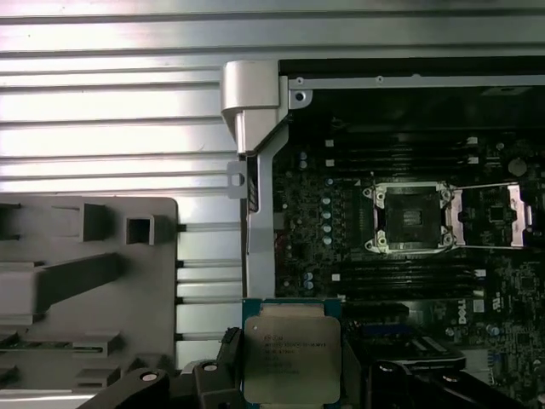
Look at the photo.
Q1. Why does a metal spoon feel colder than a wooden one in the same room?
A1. Metal conducts heat away from your hand faster than wood does.

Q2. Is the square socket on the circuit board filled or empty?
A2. Empty

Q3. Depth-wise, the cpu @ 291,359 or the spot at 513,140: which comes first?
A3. The cpu @ 291,359.

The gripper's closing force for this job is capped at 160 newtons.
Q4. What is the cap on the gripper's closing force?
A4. 160 newtons

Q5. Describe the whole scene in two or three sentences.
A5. A dark gripper at the bottom of the view holds a square processor with a metal lid. To the right is an open computer case with a dark circuit board, memory slots and a processor socket, and to the left is a grey molded part. Everything sits on a shiny ribbed metal surface.

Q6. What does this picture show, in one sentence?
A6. A gripper holds a processor chip near an open computer with a dark circuit board, on a ribbed metal surface.

